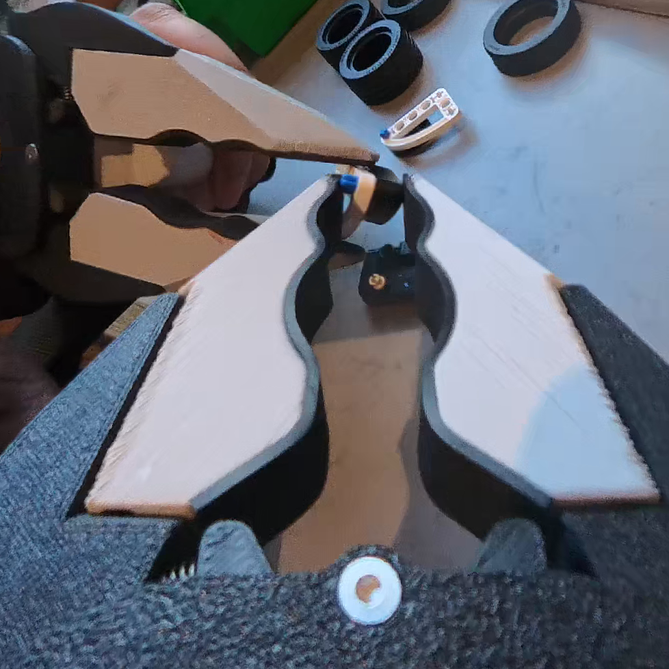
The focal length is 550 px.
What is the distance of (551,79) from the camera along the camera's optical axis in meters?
0.221

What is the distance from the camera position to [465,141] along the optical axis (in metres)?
0.242

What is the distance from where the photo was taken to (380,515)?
0.208 meters

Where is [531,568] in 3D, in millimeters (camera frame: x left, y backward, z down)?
(-21, -60, 23)

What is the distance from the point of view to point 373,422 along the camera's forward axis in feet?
0.731

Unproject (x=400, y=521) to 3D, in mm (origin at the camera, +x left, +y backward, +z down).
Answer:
(-25, -202, 61)

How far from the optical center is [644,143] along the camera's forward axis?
185 millimetres

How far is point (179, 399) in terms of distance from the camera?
0.080 metres

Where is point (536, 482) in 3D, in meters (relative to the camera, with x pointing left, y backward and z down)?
(-0.025, -0.068, 0.017)

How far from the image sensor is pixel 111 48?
0.155m

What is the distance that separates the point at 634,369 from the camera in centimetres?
7.9

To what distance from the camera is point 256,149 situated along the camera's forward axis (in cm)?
14.3
